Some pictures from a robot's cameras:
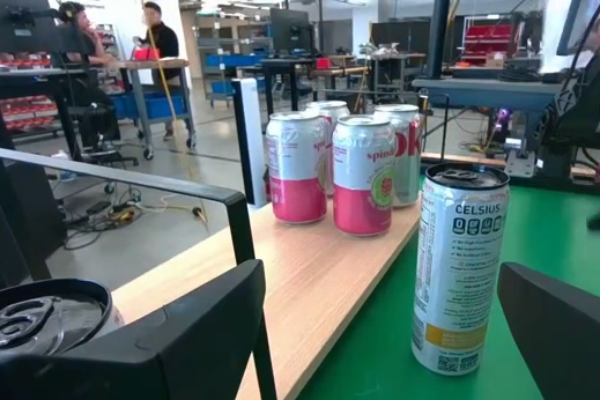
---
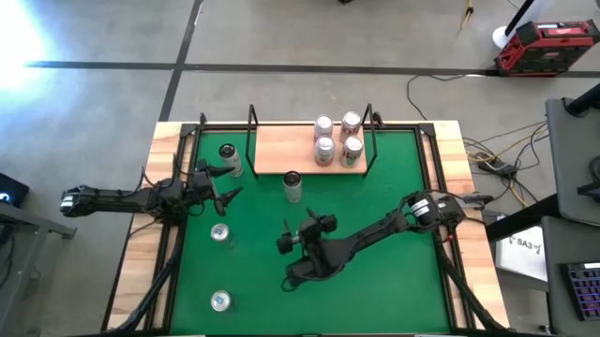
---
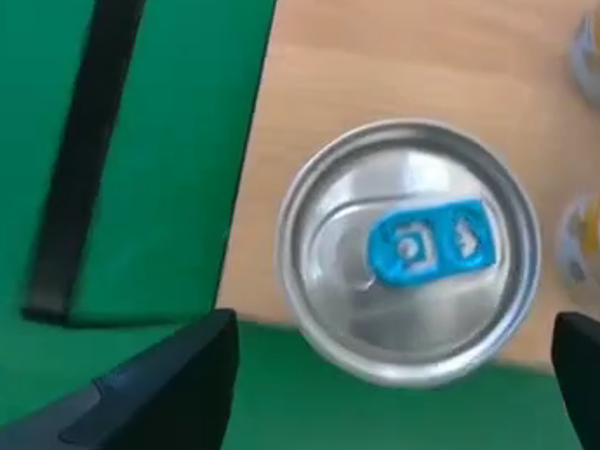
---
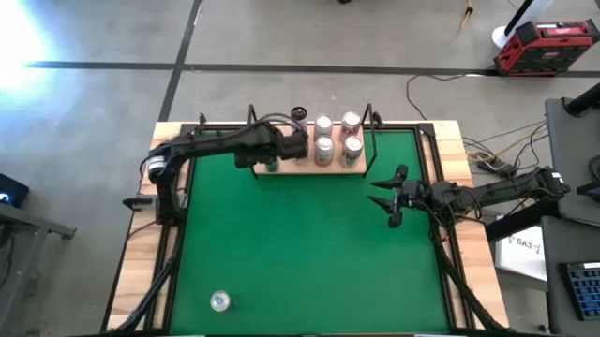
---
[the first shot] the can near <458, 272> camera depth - 243 mm.
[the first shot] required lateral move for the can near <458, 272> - Right.
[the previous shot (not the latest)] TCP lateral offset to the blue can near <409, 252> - 12 mm right.
